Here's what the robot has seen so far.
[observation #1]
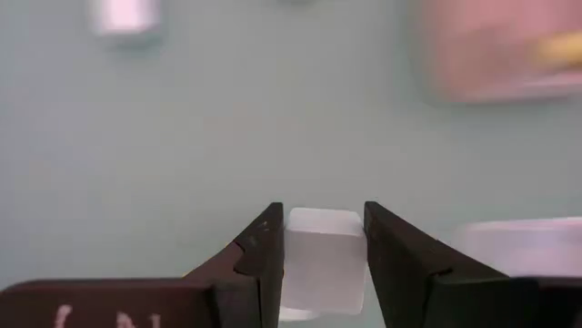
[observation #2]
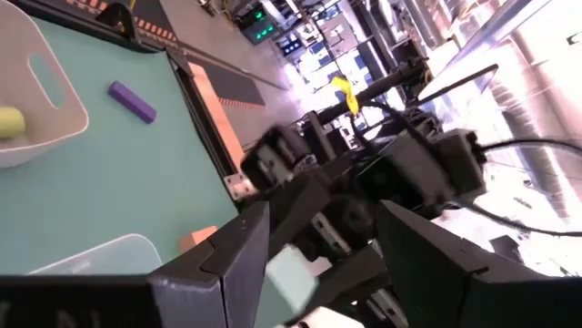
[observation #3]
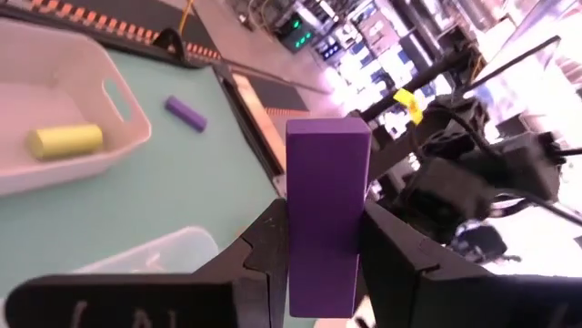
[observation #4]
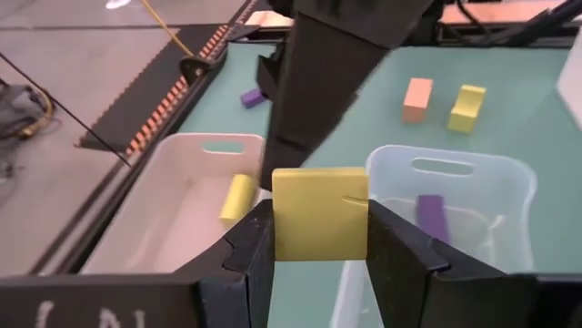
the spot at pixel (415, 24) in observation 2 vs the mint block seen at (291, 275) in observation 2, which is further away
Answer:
The spot at pixel (415, 24) in observation 2
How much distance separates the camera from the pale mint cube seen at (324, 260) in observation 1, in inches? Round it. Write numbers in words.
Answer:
Four inches
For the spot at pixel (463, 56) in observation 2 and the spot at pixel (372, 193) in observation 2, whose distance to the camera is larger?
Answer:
The spot at pixel (463, 56) in observation 2
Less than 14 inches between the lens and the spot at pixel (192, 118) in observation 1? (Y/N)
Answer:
Y
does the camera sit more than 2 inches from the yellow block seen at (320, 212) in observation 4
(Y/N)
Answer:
Y
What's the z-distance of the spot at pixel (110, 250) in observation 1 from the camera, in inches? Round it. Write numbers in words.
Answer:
Seven inches
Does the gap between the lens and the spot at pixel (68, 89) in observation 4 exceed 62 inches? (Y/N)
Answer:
Y
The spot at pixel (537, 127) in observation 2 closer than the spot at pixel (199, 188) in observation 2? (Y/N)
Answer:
N
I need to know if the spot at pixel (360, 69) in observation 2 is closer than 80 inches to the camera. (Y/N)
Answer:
N
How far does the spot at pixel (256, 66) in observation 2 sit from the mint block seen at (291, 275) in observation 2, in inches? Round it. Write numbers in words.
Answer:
One hundred seventy-one inches
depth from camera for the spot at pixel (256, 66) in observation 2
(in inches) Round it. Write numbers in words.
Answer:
One hundred sixty-six inches
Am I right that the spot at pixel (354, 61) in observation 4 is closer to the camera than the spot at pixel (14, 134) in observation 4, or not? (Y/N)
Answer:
Y
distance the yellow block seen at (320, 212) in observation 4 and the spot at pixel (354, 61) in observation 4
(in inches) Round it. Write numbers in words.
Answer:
Two inches
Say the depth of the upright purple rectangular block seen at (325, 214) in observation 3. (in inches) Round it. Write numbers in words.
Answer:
Four inches
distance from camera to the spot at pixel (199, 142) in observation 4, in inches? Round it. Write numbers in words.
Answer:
Fourteen inches
